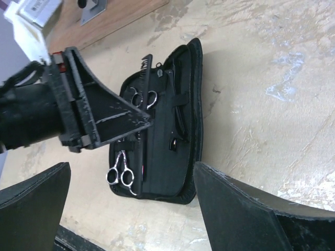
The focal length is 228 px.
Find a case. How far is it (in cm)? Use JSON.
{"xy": [180, 151], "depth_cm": 27.4}
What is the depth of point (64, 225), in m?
0.44
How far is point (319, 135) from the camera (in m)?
0.22
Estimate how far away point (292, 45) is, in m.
0.26
